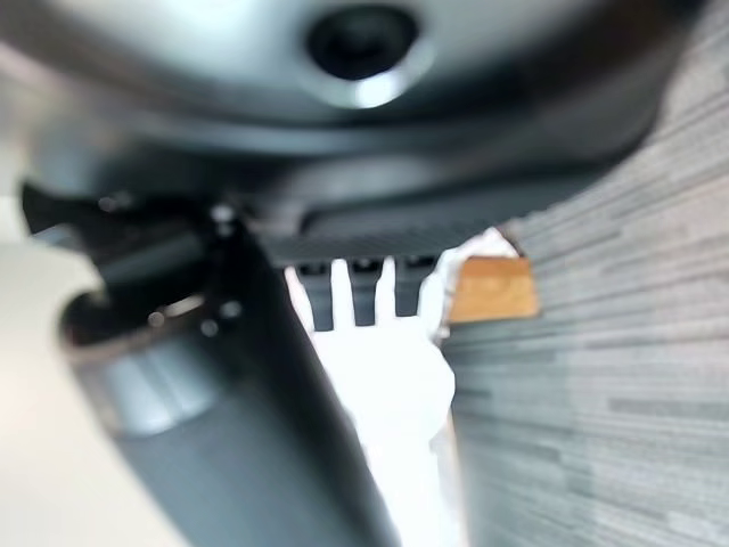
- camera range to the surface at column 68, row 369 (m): 0.063
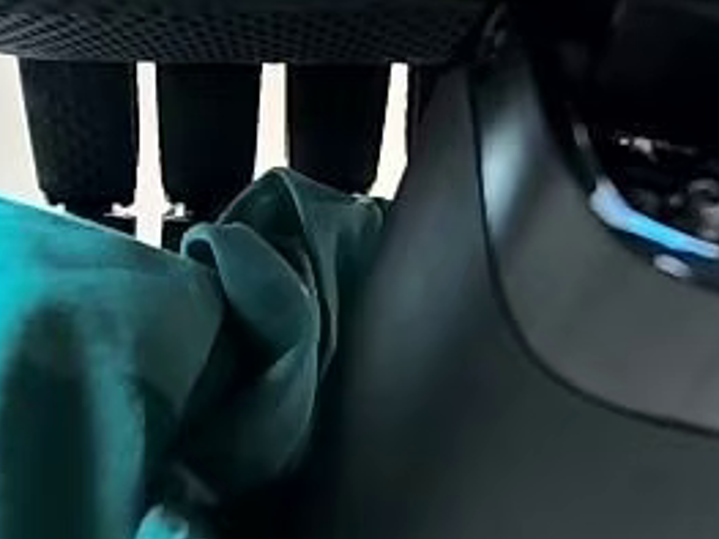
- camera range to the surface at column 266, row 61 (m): 0.088
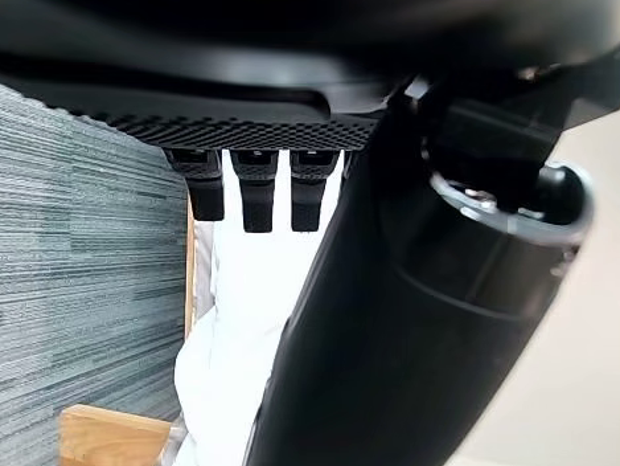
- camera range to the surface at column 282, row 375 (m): 0.072
